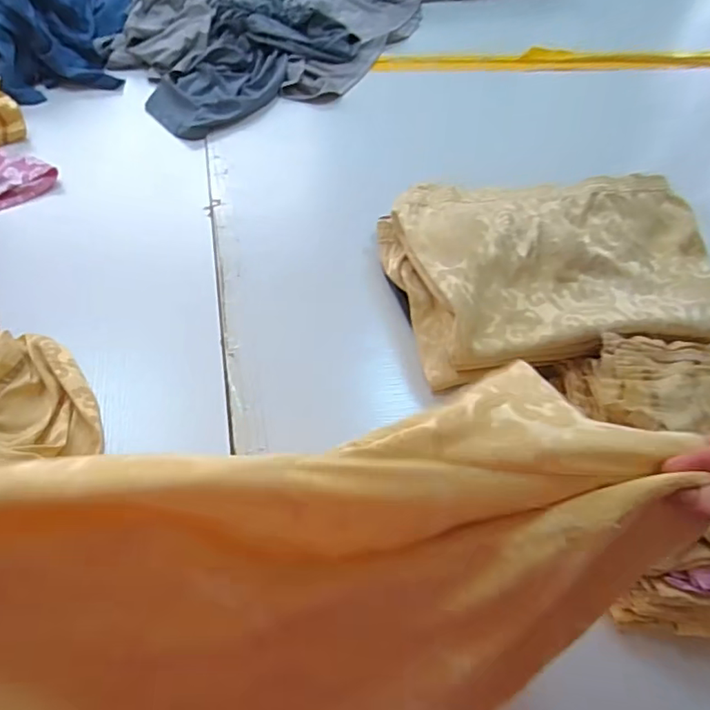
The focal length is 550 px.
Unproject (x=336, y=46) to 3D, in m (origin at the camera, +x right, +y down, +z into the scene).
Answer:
(-0.042, -0.621, 1.127)

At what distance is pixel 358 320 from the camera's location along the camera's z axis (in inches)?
30.07

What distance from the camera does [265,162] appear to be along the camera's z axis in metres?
0.93

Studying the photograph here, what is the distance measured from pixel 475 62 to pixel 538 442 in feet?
3.58

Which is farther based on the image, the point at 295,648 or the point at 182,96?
the point at 182,96

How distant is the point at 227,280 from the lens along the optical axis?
744 millimetres

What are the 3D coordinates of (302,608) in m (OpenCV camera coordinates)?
(-0.036, 0.169, 0.363)

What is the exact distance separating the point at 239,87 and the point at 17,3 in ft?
1.28

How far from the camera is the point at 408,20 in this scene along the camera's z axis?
1.25 meters

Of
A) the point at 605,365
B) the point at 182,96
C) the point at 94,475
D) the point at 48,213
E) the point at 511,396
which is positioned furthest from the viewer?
the point at 182,96

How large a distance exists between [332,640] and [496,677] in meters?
0.11

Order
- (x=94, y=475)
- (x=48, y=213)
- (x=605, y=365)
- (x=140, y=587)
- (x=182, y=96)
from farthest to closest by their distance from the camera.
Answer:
1. (x=182, y=96)
2. (x=48, y=213)
3. (x=605, y=365)
4. (x=140, y=587)
5. (x=94, y=475)

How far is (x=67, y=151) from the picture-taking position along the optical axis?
87.4 centimetres

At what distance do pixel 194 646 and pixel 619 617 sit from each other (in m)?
0.42

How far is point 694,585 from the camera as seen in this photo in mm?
536

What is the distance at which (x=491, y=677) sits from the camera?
1.199ft

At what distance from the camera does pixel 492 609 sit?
1.138ft

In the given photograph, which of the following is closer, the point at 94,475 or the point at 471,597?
the point at 94,475

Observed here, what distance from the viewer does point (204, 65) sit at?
101.5cm

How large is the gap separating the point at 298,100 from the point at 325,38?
0.20 metres

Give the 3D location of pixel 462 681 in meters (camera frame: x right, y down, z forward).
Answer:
(0.068, 0.213, 0.364)

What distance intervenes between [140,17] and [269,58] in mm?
264

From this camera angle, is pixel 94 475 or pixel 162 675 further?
pixel 162 675
